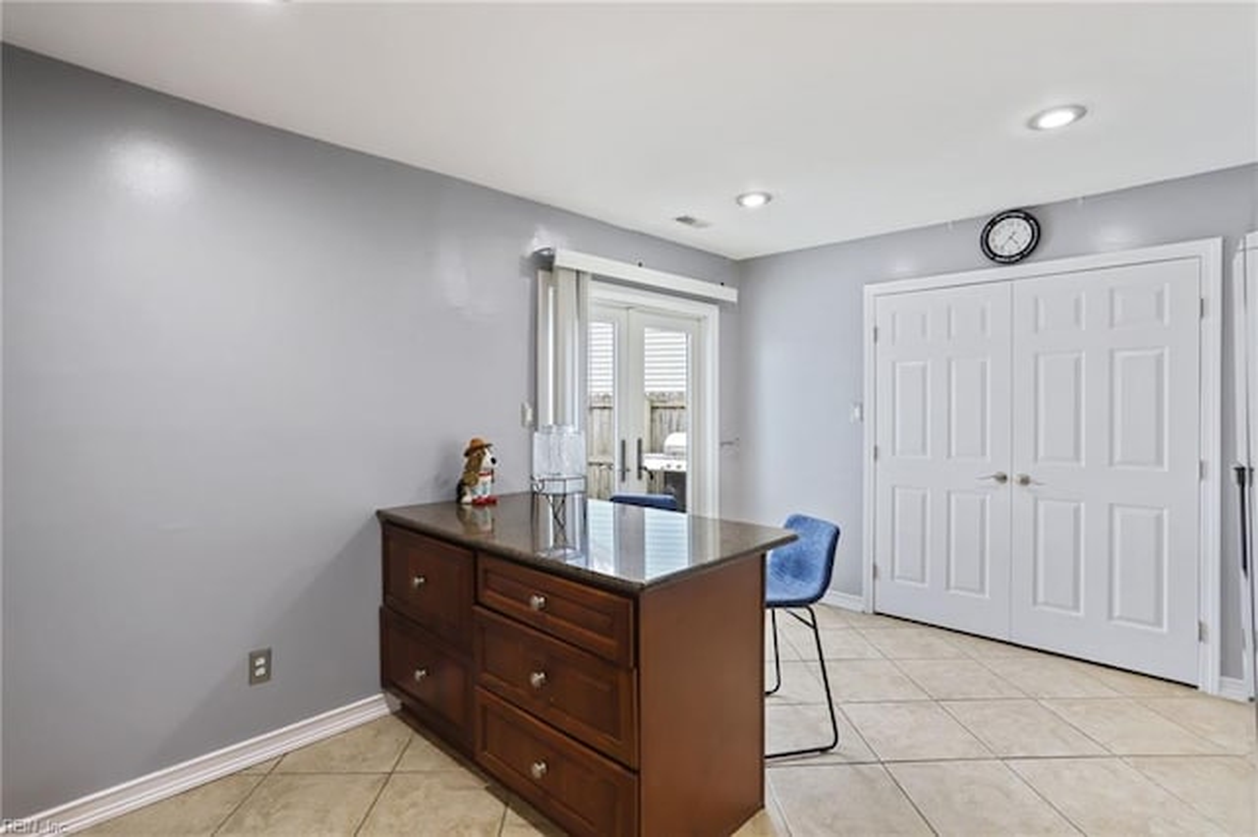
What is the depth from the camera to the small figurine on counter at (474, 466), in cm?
287.5
